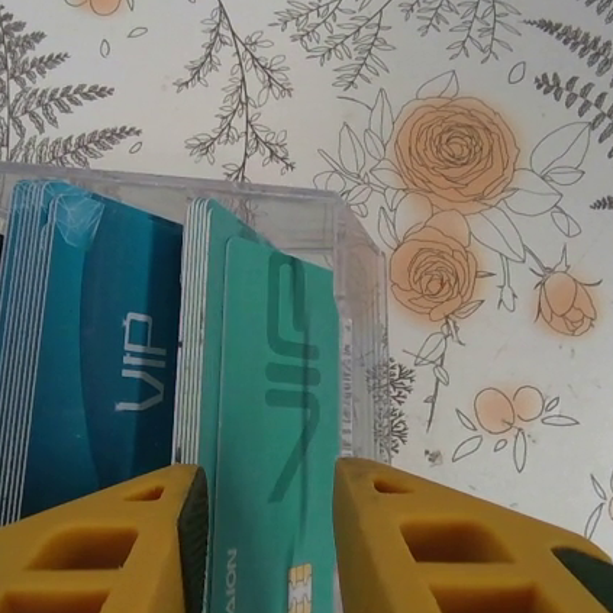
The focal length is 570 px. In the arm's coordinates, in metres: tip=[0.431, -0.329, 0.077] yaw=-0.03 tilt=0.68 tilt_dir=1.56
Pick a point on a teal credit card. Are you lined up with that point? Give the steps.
Teal credit card: at (281, 400)
Spot straight below the gripper: (271, 473)
Gap right in the image ~ 0.003 m
Gap up in the image ~ 0.016 m
Image right, in the arm's axes = (cos(yaw), sin(yaw)) = (cos(-0.03), sin(-0.03)) = (1.000, -0.030)
Image up, in the arm's axes = (-sin(yaw), cos(yaw)) = (0.030, 1.000)
Move = gap right * image right + gap up * image up = 0.003 * (1.000, -0.030) + 0.016 * (0.030, 1.000) = (0.003, 0.016) m
Target = tip + move = (0.431, -0.329) + (0.003, 0.016) = (0.434, -0.313) m
Length of the move = sqrt(0.003**2 + 0.016**2) = 0.016 m
Lined up (within 0.02 m)? 0.016 < 0.02, so yes
